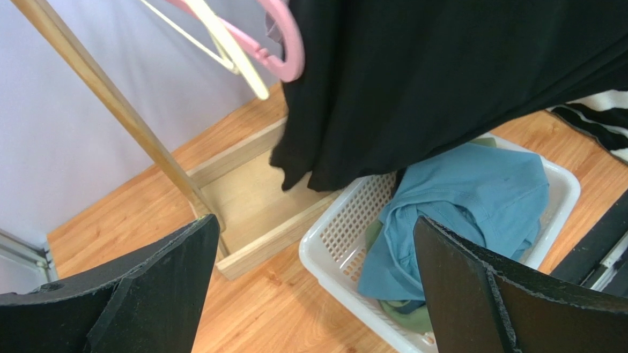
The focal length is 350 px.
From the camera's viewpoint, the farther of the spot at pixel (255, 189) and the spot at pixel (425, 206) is the spot at pixel (255, 189).
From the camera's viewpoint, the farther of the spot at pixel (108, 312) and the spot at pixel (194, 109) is the spot at pixel (194, 109).
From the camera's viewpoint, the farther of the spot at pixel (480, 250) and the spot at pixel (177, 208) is the spot at pixel (177, 208).
